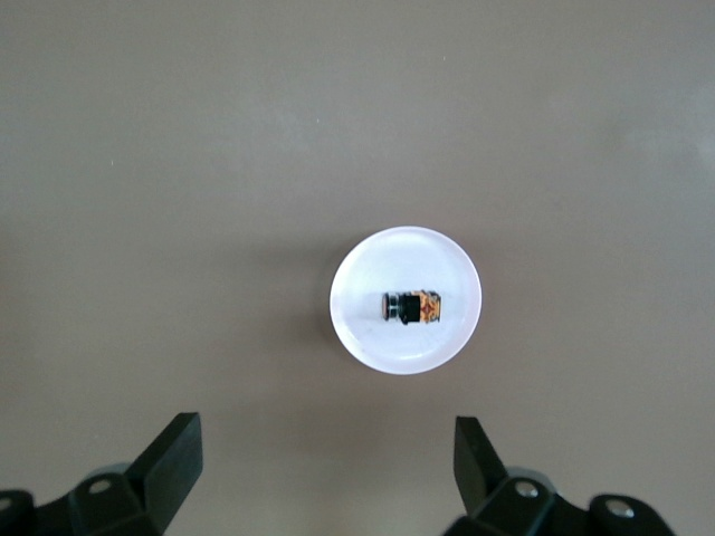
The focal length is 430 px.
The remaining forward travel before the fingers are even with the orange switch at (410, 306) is 348 millimetres.
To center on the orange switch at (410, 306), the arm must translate right.
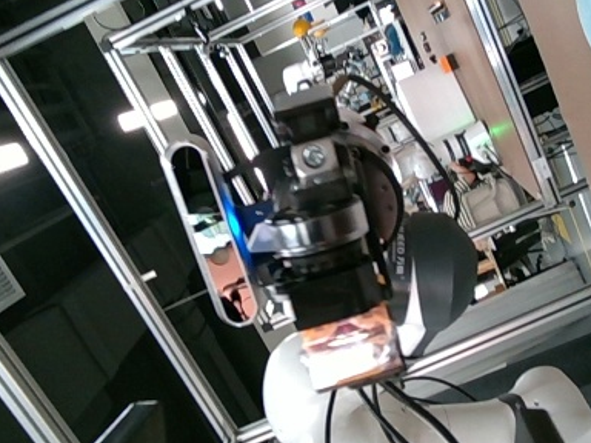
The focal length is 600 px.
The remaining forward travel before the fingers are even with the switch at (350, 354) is 52 millimetres.
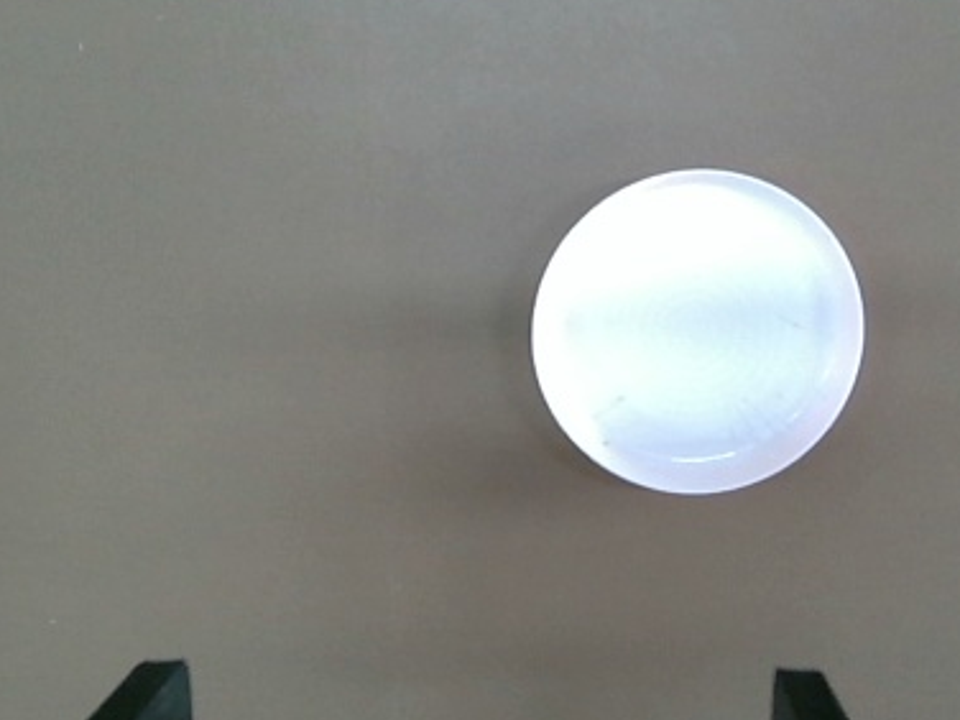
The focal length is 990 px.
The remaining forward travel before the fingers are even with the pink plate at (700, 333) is 406 millimetres.
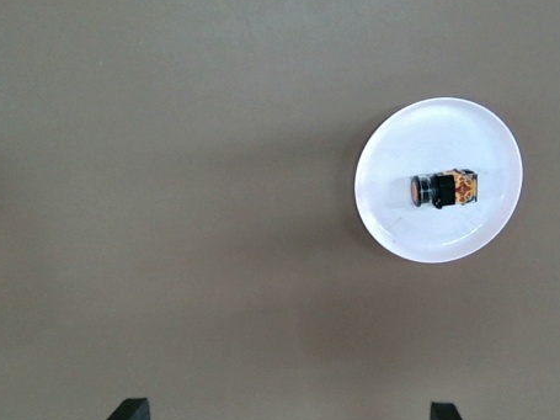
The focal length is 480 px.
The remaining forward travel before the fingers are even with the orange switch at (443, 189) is 359 millimetres.
